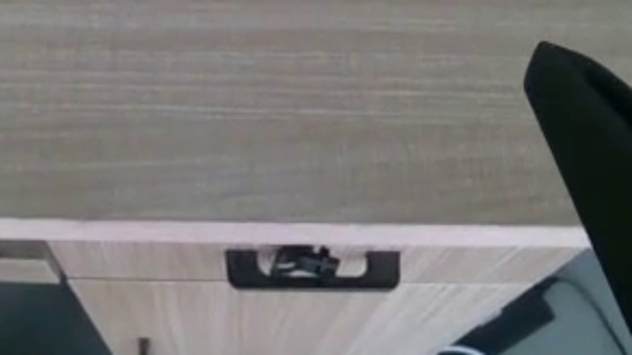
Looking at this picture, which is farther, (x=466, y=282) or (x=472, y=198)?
(x=466, y=282)

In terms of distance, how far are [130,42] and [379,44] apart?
143mm

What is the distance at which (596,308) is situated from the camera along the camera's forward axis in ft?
3.917

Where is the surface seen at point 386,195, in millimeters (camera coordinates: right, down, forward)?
(35, 9, 383)

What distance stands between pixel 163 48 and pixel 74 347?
0.719 m

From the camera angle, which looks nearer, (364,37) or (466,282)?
(364,37)

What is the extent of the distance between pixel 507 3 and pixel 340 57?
11.5 centimetres

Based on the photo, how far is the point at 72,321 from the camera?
100.3 cm

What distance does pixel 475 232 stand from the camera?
396 millimetres

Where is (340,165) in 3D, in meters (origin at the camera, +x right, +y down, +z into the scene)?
(0.012, -0.007, 0.383)

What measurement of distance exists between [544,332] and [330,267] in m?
0.818

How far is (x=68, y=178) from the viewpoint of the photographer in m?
0.350

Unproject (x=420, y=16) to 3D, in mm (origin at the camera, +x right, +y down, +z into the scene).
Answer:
(61, -97, 432)

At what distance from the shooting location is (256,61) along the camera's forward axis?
398mm

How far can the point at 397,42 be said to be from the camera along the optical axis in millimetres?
420

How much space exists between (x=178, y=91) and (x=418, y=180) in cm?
13.6

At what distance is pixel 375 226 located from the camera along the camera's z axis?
14.85 inches

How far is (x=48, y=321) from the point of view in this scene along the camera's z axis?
0.995 metres

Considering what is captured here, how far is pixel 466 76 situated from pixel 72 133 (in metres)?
0.223

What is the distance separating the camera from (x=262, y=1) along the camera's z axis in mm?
416
